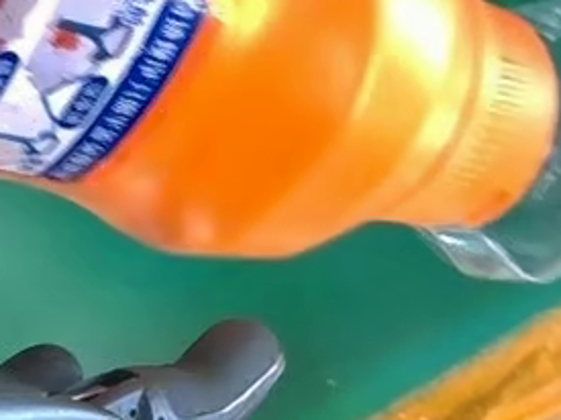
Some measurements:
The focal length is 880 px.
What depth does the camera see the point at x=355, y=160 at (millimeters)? 148 millimeters
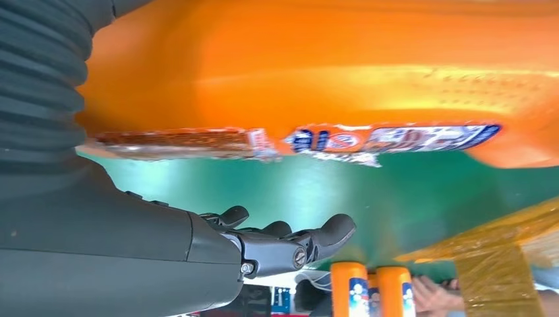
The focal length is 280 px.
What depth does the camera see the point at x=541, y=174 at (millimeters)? 273 millimeters
